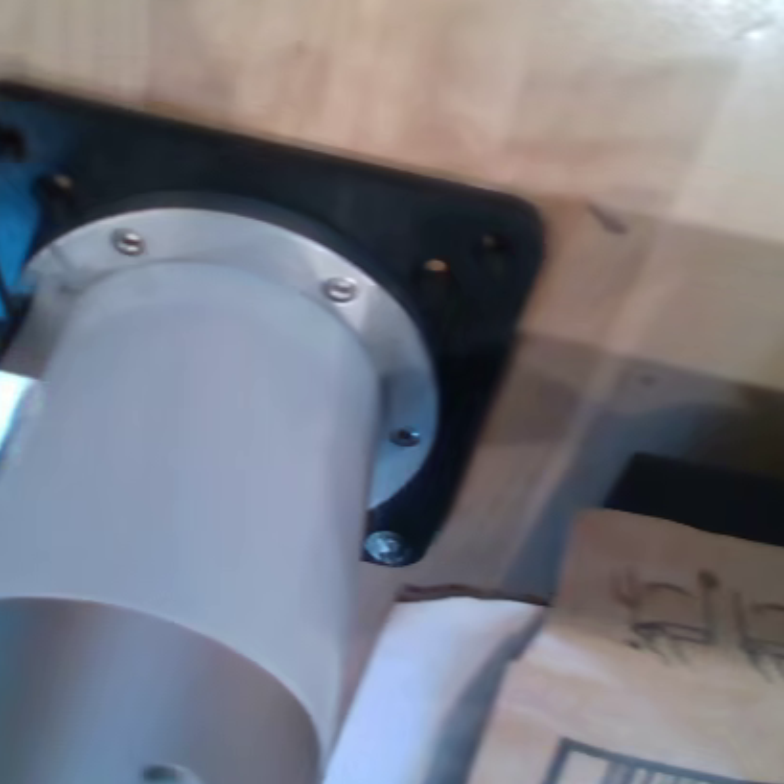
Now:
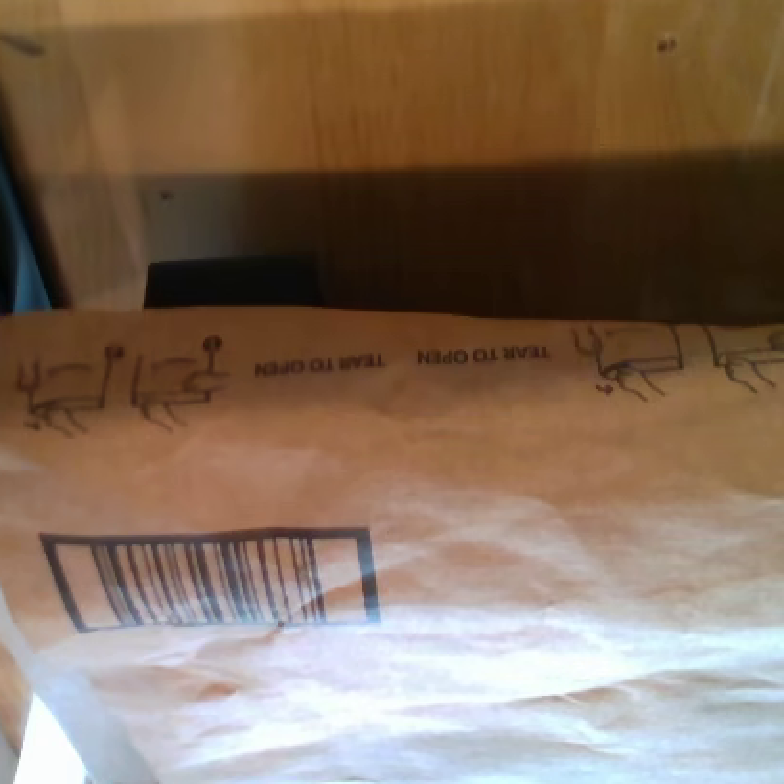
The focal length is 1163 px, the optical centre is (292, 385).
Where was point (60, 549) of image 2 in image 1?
[575, 755]
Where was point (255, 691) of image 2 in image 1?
out of view
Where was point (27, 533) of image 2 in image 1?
[549, 732]
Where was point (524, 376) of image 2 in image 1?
out of view
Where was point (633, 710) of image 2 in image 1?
out of view
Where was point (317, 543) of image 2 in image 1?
out of view
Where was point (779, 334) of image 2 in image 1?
out of view
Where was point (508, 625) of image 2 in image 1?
out of view
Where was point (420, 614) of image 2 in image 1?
out of view
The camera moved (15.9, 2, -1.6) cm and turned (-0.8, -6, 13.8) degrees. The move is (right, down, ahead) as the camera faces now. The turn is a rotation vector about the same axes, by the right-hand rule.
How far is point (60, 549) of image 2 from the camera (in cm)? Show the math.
In image 1: (575, 755)
Lens distortion: small
Without the rotation = (575, 755) rotated by (0.8, 6, -13.8) degrees = (787, 655)
Parallax in x = 787 - 60 = 727 px
Pixels from centre = 787 - 292 = 495 px
Depth = (focal length * move right - pixels from centre * move ahead) / parallax = (1163 * 15.9 - 495 * (-1.6)) / 727 = (18491.7 - (-792)) / 727 = 19283.7 / 727 = 26.5 cm
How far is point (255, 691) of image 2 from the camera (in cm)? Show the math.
In image 1: out of view, so can't triangulate
Depth ~ 33.1 cm
